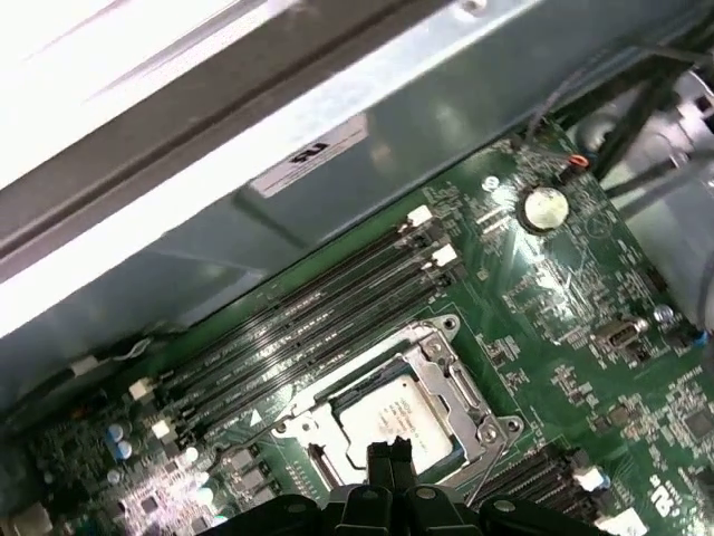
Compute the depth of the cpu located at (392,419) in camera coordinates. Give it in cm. 20.0 centimeters.
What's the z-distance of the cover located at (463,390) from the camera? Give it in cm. 20.1 centimeters.
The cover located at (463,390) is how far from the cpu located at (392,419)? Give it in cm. 3.5 centimeters.
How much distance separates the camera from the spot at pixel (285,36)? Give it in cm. 6.4 centimeters.
